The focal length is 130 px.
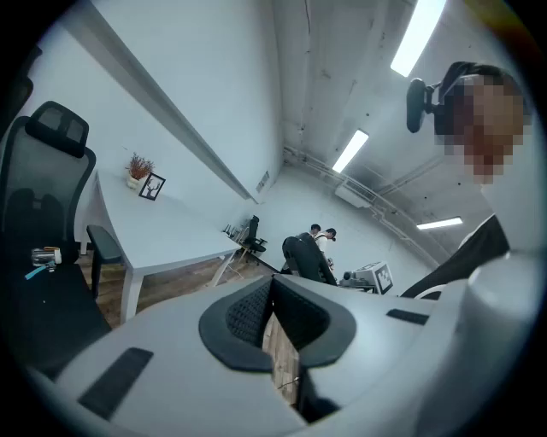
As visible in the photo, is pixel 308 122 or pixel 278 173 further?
pixel 278 173

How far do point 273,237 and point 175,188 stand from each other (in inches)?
104.34

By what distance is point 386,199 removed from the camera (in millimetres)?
2739

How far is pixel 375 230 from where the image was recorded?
3.246 m

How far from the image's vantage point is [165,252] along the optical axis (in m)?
0.424

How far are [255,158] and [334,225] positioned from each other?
2692mm

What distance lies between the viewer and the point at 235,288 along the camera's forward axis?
82 millimetres

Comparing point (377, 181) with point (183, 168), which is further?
point (377, 181)

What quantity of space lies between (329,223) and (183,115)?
3638 millimetres

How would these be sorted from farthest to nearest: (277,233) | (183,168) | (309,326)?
(277,233) → (183,168) → (309,326)

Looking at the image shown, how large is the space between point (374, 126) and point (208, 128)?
2430 millimetres

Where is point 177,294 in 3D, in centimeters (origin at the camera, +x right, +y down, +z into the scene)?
(-96.9, 79.1, 100.7)

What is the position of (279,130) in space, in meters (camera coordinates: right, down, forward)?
(0.114, -1.758, 2.352)

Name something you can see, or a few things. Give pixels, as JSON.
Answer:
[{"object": "ceiling", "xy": [342, 68]}]

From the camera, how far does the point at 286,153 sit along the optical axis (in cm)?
323.6

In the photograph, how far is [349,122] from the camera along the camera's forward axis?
5.677ft

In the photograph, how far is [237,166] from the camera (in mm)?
1860

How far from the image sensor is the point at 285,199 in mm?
3614
